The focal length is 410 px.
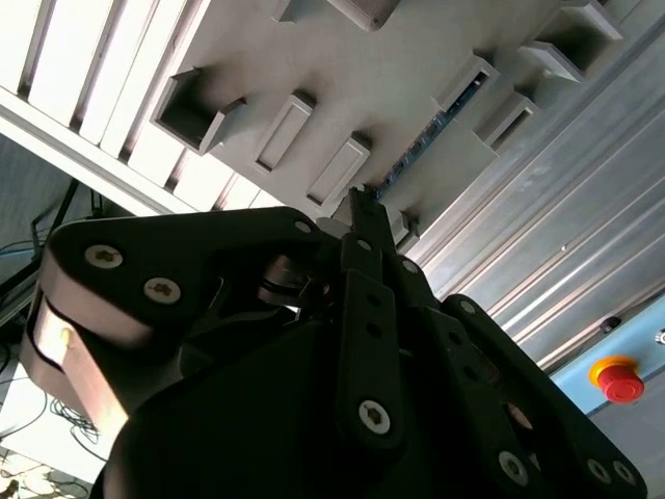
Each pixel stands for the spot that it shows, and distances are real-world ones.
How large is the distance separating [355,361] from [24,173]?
155.4 cm

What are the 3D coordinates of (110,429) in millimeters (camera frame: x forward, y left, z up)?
(68, 37, -31)

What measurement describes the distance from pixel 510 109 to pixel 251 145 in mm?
172

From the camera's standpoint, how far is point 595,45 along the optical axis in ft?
0.720

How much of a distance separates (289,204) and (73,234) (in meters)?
0.239

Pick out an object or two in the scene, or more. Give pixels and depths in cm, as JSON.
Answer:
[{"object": "red push button", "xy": [622, 382], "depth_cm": 31.2}]

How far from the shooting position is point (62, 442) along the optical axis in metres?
1.803

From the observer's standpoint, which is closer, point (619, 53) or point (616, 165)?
point (619, 53)

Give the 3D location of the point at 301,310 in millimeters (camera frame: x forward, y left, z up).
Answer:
(115, 8, -18)

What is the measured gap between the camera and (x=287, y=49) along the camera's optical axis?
0.260 metres

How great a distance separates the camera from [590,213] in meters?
0.302

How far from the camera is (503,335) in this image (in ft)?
0.392

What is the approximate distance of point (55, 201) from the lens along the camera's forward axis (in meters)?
1.311

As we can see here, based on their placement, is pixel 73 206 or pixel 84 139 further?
pixel 73 206

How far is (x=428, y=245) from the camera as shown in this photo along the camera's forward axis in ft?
1.075

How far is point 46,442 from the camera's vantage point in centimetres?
181.6

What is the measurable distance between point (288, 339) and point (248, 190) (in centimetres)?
25.1

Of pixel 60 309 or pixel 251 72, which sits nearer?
pixel 60 309
